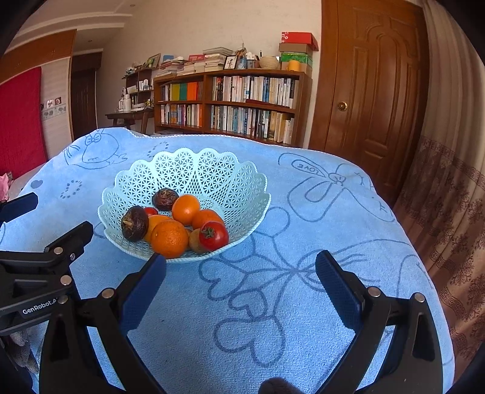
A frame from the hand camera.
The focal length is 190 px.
**Question:** What's the minimum gripper opening that fits around the red tomato located at (212, 235)? Use a full sentence.
**Answer:** The width of the red tomato located at (212, 235) is 2.5 centimeters.

**Question:** Kindly provide the distance between the red tomato located at (212, 235) and the basket located at (228, 186). Use a full sentence.
**Answer:** From the red tomato located at (212, 235) to the basket located at (228, 186) it is 14.3 centimeters.

**Question:** Work out whether the red tomato located at (212, 235) or the bookshelf located at (299, 112) is the more distant one. Use a full sentence.
**Answer:** For the red tomato located at (212, 235) versus the bookshelf located at (299, 112), the deeper object is the bookshelf.

**Question:** Which is closer to the camera if you compare the basket located at (228, 186) and the blue towel located at (241, 318)? Use a full sentence.
**Answer:** Between the basket located at (228, 186) and the blue towel located at (241, 318), the one more in the foreground is the blue towel.

